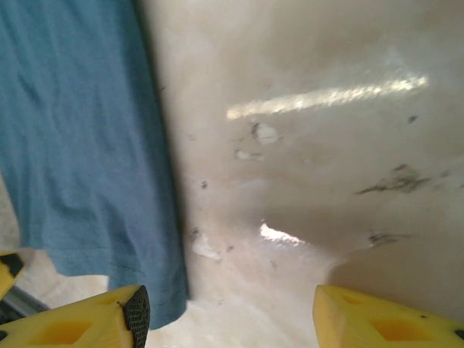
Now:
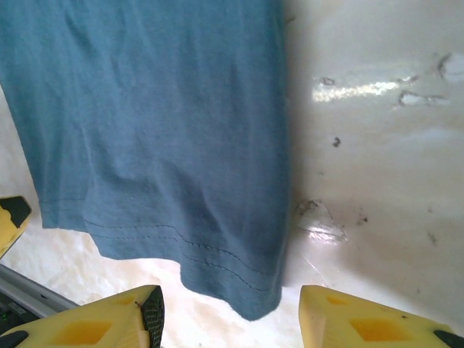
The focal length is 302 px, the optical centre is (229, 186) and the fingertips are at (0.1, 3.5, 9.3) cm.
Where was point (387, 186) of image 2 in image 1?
[239, 221]
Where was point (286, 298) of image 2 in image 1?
[192, 310]
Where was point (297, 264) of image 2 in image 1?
[196, 282]
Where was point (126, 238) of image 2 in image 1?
[74, 258]
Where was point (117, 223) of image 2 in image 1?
[66, 245]
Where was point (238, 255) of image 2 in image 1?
[146, 275]
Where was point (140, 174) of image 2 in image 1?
[82, 204]
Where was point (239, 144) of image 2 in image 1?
[139, 184]
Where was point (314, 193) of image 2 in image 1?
[197, 225]
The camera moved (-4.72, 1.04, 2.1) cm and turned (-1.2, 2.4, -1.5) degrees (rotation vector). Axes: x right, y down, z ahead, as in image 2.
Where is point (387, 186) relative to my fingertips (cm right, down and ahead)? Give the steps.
Same point in image 1: (239, 221)
Lens distortion: small
With the camera's turn undone = (239, 221) rotated by (1.2, -2.4, 1.5) degrees = (226, 215)
Parallax in x = 226 - 387 = -161 px
Pixels from centre = 226 - 229 = -3 px
Depth = (focal length × move right - pixels from centre × move ahead) / parallax = (302 × (-4.72) - (-3) × 2.1) / (-161) = (-1425.44 - (-6.3)) / (-161) = -1419.14 / (-161) = 8.8 cm
Right of the camera = (x - centre x) × depth / focal length = (387 - 229) × 8.8 / 302 = 4.6 cm
Down from the camera = (y - centre y) × depth / focal length = (186 - 186) × 8.8 / 302 = 0.0 cm
Offset = (right, down, depth) - fingertips = (4.6, 0.0, 8.8) - (0.1, 3.5, 9.3) = (4.5, -3.5, -0.5) cm
Is that point where the fingertips would close? no
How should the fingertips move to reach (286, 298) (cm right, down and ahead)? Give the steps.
Same point in image 1: (192, 310)
Lens distortion: small
With the camera's turn undone = (192, 310) rotated by (1.2, -2.4, 1.5) degrees = (176, 302)
Parallax in x = 176 - 286 = -110 px
Pixels from centre = 176 - 229 = -53 px
Depth = (focal length × move right - pixels from centre × move ahead) / parallax = (302 × (-4.72) - (-53) × 2.1) / (-110) = (-1425.44 - (-111.3)) / (-110) = -1314.14 / (-110) = 11.9 cm
Right of the camera = (x - centre x) × depth / focal length = (286 - 229) × 11.9 / 302 = 2.2 cm
Down from the camera = (y - centre y) × depth / focal length = (298 - 186) × 11.9 / 302 = 4.4 cm
Offset = (right, down, depth) - fingertips = (2.2, 4.4, 11.9) - (0.1, 3.5, 9.3) = (2.1, 0.9, 2.6) cm
Is that point where the fingertips would close? no
